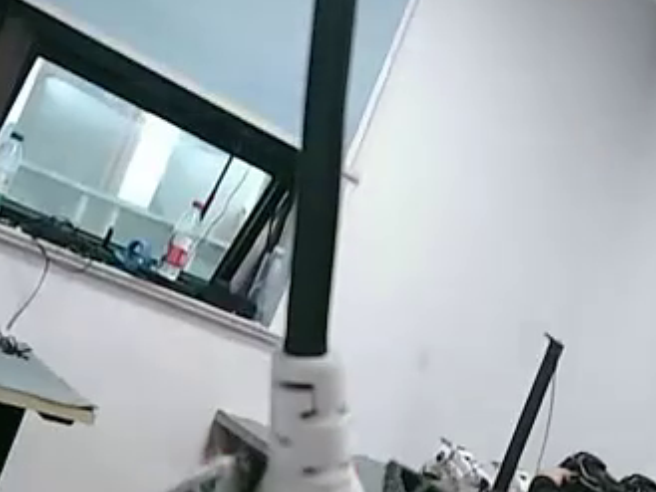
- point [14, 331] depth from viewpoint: 184.5 cm
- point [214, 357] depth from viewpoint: 206.6 cm
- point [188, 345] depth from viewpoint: 203.1 cm
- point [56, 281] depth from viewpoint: 187.2 cm
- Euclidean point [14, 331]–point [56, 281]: 13.2 cm
